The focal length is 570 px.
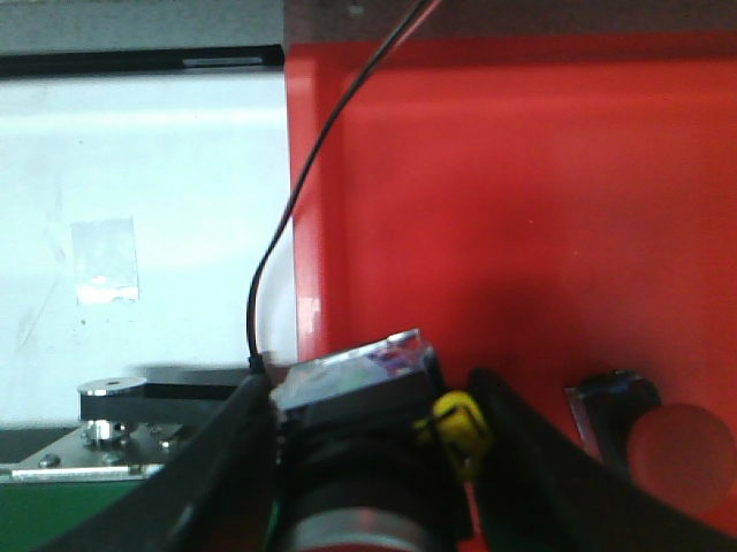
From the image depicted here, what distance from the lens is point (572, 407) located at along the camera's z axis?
10.68 inches

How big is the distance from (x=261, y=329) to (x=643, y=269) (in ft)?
0.62

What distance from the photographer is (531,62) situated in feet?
0.92

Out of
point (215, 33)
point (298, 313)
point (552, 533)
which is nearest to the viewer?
point (552, 533)

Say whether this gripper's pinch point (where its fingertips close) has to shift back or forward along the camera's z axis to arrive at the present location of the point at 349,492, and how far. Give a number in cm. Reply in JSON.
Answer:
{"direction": "back", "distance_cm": 3.4}

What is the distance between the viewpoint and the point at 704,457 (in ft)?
0.67

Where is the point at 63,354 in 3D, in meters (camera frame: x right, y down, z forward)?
(-0.146, 0.045, 0.277)

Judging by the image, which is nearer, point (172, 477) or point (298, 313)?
point (172, 477)

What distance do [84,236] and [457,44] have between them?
0.21 m

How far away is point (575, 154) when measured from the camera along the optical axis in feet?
0.92

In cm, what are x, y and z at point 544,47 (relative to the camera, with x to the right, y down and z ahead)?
(8.8, -10.6, 28.1)

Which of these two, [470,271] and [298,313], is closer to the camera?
[298,313]

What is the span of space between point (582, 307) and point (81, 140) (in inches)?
10.22

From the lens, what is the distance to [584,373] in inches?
10.94

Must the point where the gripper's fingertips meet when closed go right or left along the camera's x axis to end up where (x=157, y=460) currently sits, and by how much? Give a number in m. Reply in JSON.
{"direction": "left", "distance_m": 0.078}

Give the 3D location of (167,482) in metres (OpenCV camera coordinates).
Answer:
(-0.026, 0.029, 0.074)

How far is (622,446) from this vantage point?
217mm

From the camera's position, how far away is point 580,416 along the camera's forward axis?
0.858ft

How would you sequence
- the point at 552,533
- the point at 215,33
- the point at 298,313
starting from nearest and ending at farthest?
the point at 552,533 < the point at 298,313 < the point at 215,33

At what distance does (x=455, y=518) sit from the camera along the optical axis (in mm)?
90

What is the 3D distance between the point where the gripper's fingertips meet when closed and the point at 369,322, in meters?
0.16

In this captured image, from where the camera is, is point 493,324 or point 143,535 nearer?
point 143,535

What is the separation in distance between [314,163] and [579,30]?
0.485ft

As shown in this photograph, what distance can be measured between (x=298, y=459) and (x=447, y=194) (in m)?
0.20

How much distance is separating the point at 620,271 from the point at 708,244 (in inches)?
1.79

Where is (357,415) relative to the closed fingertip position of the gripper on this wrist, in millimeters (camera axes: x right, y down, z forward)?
(-4, -7, -23)

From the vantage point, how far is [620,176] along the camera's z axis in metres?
0.28
